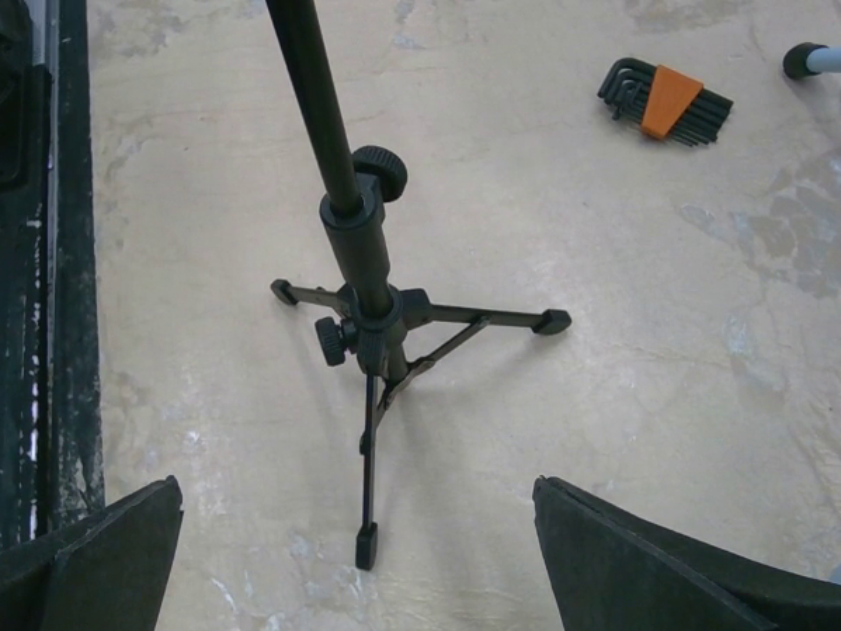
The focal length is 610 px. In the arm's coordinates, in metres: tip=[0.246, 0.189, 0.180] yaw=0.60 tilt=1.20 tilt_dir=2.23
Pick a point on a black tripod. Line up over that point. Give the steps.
Black tripod: at (391, 302)
Going straight down, the gripper lands at: (411, 572)
Error right in the image: about 0.004 m
Error up in the image: about 0.092 m
Image right, in the arm's axes = (cos(yaw), sin(yaw)) = (cos(0.60), sin(0.60)) = (0.825, 0.565)
Image up, in the arm's axes = (-sin(yaw), cos(yaw)) = (-0.565, 0.825)
Move = error right * image right + error up * image up = 0.004 * (0.825, 0.565) + 0.092 * (-0.565, 0.825) = (-0.049, 0.078) m
New position = tip + move = (0.246, 0.189) + (-0.049, 0.078) = (0.197, 0.267) m
Distance to move = sqrt((-0.049)^2 + 0.078^2) = 0.092 m
Lined up before moving (within 0.02 m)? 0.092 >= 0.02, so no
